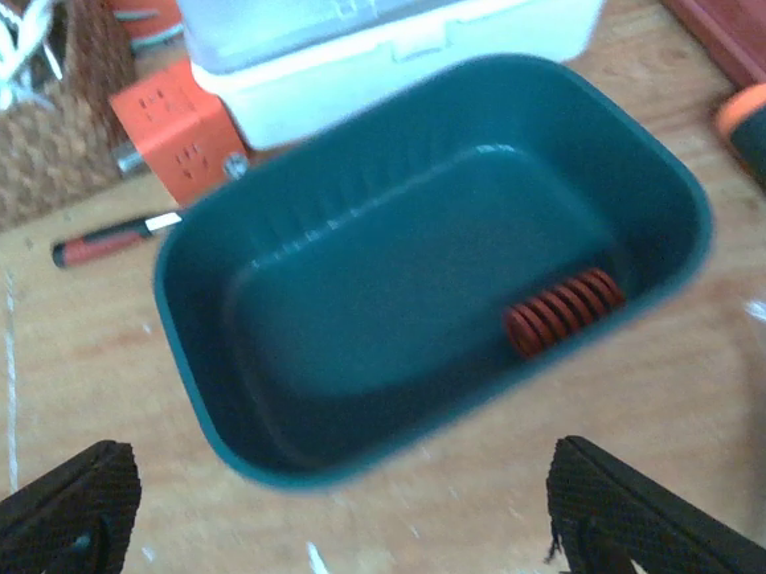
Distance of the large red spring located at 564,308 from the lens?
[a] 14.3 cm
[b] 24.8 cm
[b] 24.8 cm
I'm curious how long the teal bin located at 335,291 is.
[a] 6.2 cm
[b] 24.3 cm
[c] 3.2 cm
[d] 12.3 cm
[b] 24.3 cm
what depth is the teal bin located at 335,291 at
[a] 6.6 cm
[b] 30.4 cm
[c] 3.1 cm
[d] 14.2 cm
[b] 30.4 cm
